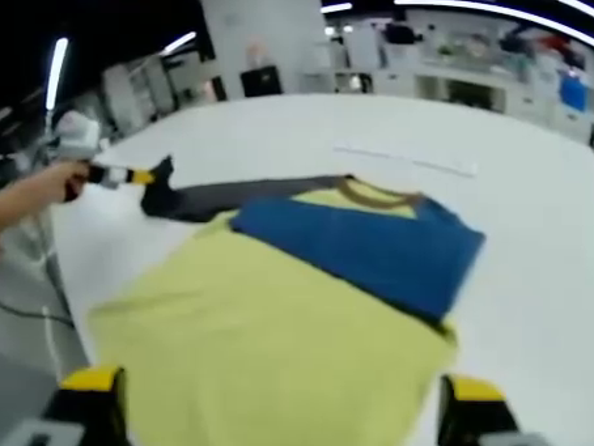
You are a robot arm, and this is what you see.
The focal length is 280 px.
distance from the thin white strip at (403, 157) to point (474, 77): 1.94 meters
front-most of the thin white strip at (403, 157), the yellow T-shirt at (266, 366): The yellow T-shirt
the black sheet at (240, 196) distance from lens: 0.44 meters
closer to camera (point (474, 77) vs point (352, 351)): Point (352, 351)
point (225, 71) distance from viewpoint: 2.87 meters
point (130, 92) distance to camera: 4.30 meters
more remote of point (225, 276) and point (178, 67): Point (178, 67)
